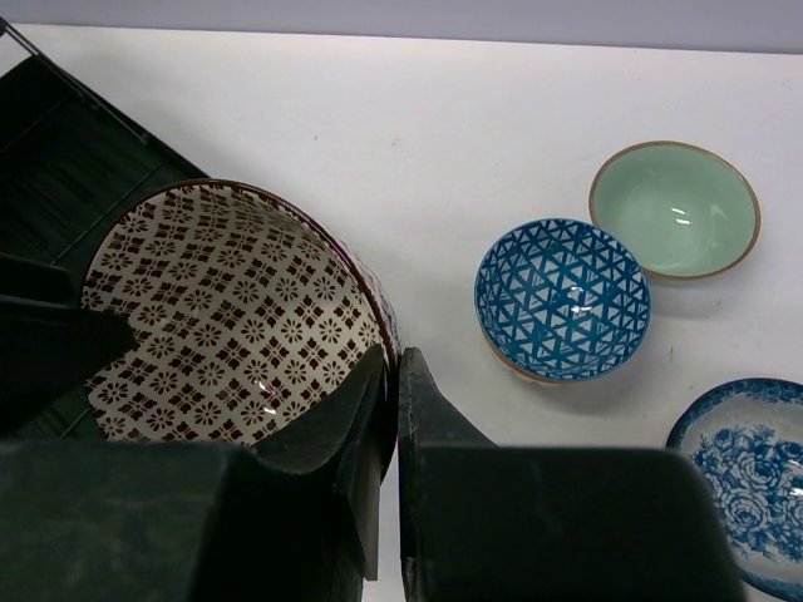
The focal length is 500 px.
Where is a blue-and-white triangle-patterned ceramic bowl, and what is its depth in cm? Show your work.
Pixel: (561, 294)
Opposite edges: (481, 327), (642, 273)
Apparent span = √((642 - 481)² + (327 - 273)²) = 170 px
True span ≈ 11.7 cm
Distance from the camera = focal length × true span / apparent span = 500 × 11.7 / 170 = 34.4 cm
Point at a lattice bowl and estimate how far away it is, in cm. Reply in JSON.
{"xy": [252, 310], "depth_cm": 19.7}
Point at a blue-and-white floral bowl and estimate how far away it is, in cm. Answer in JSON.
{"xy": [740, 432], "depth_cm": 32.0}
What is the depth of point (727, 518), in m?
0.30
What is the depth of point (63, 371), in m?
0.15
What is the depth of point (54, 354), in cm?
14.5
